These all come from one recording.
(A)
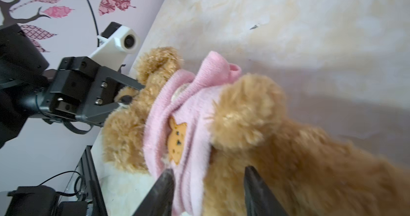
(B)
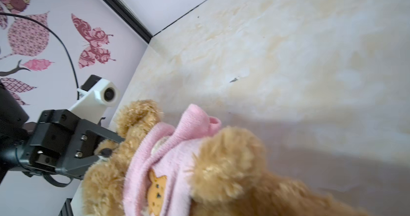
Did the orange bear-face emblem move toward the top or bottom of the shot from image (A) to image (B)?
bottom
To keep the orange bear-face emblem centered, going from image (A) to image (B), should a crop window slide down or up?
down
